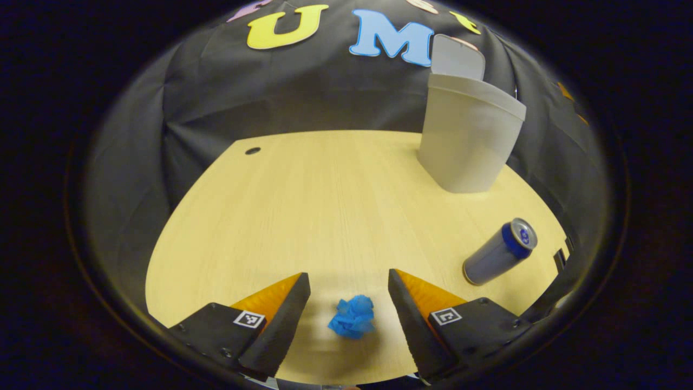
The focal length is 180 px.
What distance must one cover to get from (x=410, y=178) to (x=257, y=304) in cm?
42.7

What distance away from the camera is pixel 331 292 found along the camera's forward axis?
202 mm

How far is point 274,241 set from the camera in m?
0.266

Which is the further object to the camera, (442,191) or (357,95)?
(357,95)

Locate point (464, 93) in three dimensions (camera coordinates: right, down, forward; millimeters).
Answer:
(258, -258, 240)

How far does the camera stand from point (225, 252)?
0.238 meters

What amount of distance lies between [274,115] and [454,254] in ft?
2.660

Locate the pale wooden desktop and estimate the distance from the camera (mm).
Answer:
(302, 216), 313 mm

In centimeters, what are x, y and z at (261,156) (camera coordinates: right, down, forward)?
(-28.1, -16.0, 51.5)

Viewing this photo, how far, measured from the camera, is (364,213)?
322 millimetres

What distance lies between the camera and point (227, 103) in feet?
1.703

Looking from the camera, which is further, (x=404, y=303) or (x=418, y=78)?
(x=418, y=78)

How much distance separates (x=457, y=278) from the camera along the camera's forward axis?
204 millimetres

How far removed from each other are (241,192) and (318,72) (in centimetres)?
59.3

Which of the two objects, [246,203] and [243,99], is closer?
[246,203]

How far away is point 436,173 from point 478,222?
0.182 meters

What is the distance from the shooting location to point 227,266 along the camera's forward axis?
217 mm

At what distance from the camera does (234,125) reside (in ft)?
1.996
